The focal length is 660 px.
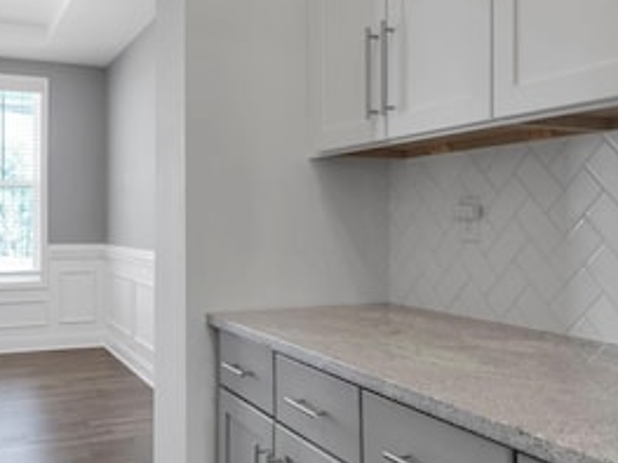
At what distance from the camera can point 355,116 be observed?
2017mm

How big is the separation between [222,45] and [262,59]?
0.15 m

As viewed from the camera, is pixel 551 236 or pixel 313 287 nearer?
pixel 551 236

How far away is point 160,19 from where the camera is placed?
89.5 inches

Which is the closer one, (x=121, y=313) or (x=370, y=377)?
(x=370, y=377)

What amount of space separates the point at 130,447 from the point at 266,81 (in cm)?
232

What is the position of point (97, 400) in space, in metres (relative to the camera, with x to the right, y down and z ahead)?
(-1.45, 1.14, 4.45)

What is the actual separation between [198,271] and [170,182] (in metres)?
0.33

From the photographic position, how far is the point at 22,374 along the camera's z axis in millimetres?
5135

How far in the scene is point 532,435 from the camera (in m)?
0.97

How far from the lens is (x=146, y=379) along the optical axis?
16.6ft

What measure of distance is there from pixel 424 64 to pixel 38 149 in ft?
17.6

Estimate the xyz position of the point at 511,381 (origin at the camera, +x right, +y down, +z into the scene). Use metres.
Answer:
(0.37, 0.28, 1.27)

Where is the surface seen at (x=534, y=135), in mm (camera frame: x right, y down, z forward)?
(578, -253, 1748)

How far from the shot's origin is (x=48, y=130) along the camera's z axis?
625cm

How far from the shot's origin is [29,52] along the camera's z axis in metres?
5.93

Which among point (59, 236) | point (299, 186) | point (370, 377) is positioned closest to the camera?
point (370, 377)

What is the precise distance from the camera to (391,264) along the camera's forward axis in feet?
7.90

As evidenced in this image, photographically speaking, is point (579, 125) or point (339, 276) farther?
point (339, 276)

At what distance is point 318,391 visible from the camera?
155 cm

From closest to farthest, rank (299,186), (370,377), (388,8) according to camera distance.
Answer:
(370,377) < (388,8) < (299,186)

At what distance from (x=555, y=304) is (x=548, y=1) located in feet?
2.58

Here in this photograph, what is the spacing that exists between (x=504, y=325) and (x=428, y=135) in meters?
0.59
